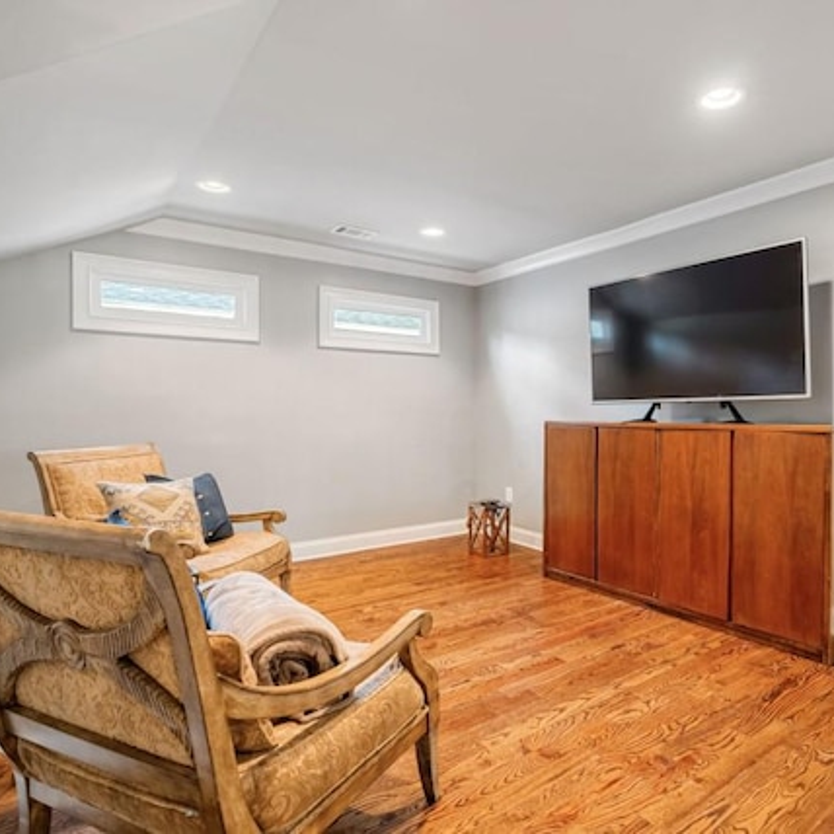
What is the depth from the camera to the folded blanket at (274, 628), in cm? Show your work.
Opposite edges: (227, 574), (316, 676)
True size across the line of sight: about 30.2 cm
Apparent size = sqrt((316 - 227)^2 + (676 - 574)^2) = 135 px
Focal length: about 590 px
Depth = focal length * true size / apparent size = 590 * 30.2 / 135 = 132.0 cm
